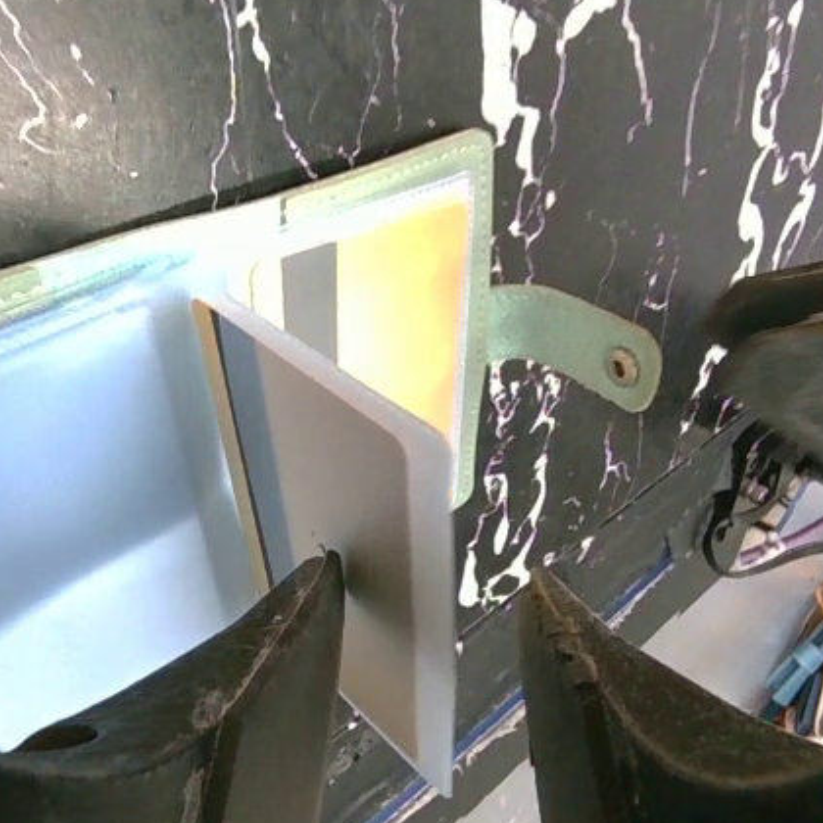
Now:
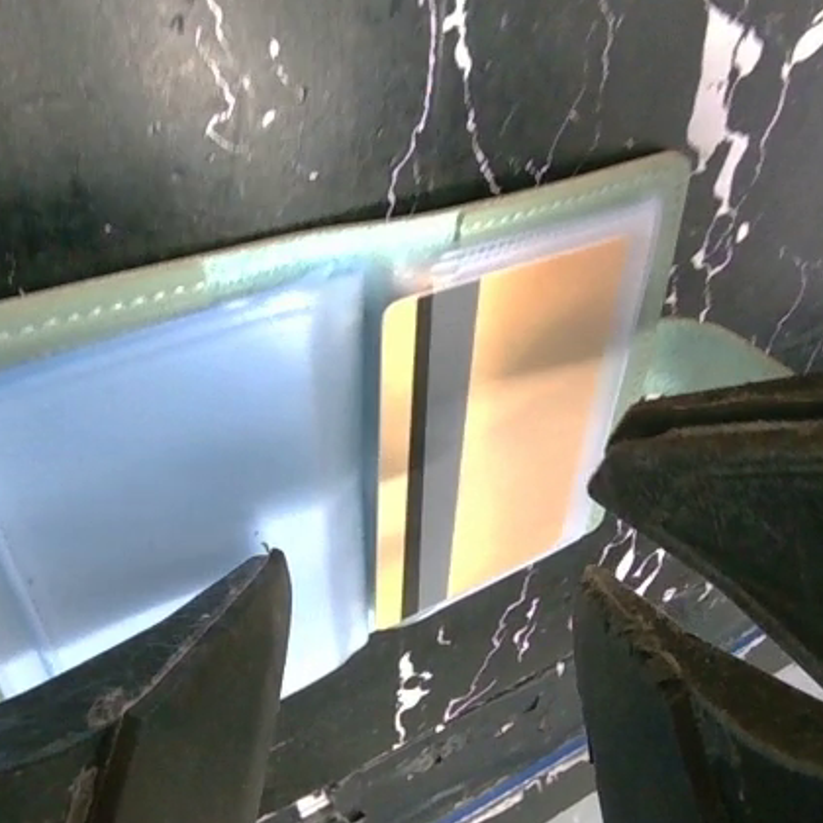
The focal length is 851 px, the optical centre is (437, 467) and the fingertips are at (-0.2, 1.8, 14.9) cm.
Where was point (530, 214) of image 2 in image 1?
[349, 195]
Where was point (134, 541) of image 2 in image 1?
[9, 560]
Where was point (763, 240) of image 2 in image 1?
[570, 205]
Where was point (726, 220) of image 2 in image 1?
[533, 189]
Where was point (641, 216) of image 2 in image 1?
[455, 190]
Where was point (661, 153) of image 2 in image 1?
[462, 131]
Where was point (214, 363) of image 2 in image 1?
[61, 363]
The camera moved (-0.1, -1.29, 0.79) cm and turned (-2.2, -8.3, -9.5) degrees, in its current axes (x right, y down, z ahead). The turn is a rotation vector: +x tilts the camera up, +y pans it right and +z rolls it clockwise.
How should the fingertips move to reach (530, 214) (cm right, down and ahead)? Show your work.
In image 1: (349, 195)
Lens distortion: small
Corrected for the turn = (349, 195) rotated by (2.2, 8.3, 9.5) degrees = (521, 158)
Disparity in y = 158 - 214 = -56 px
Pixels from centre = 158 - 467 = -309 px
Depth = (focal length * move down - pixels from centre * move ahead) / disparity = (851 * (-1.29) - (-309) * 0.79) / (-56) = (-1097.79 - (-244.11)) / (-56) = -853.68 / (-56) = 15.2 cm
Right of the camera = (x - centre x) * depth / focal length = (530 - 437) * 15.2 / 851 = 1.7 cm
Down from the camera = (y - centre y) * depth / focal length = (214 - 467) * 15.2 / 851 = -4.5 cm
From the fingertips = (right, down, depth) - fingertips = (1.7, -4.5, 15.2) - (-0.2, 1.8, 14.9) = (1.9, -6.3, 0.3) cm
Between the fingers? no
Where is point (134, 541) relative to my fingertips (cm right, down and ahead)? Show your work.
In image 1: (9, 560)
Lens distortion: small
Corrected for the turn = (9, 560) rotated by (2.2, 8.3, 9.5) degrees = (148, 465)
Disparity in y = 465 - 541 = -76 px
Pixels from centre = 465 - 467 = -2 px
Depth = (focal length * move down - pixels from centre * move ahead) / disparity = (851 * (-1.29) - (-2) * 0.79) / (-76) = (-1097.79 - (-1.58)) / (-76) = -1096.21 / (-76) = 14.4 cm
Right of the camera = (x - centre x) * depth / focal length = (134 - 437) * 14.4 / 851 = -5.1 cm
Down from the camera = (y - centre y) * depth / focal length = (541 - 467) * 14.4 / 851 = 1.3 cm
From the fingertips = (right, down, depth) - fingertips = (-5.1, 1.3, 14.4) - (-0.2, 1.8, 14.9) = (-4.9, -0.5, -0.5) cm
Between the fingers? maybe
